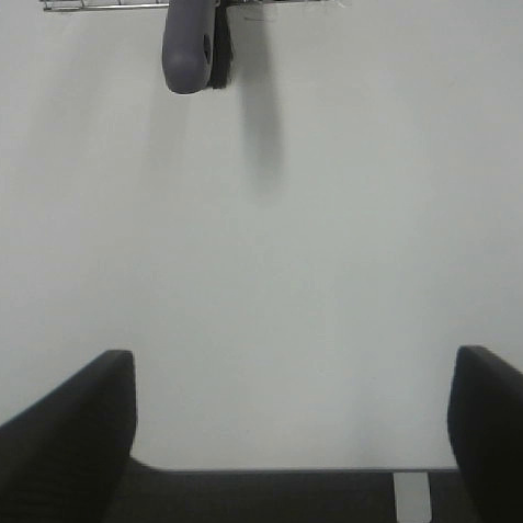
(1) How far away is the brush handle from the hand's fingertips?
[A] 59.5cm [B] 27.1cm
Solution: B
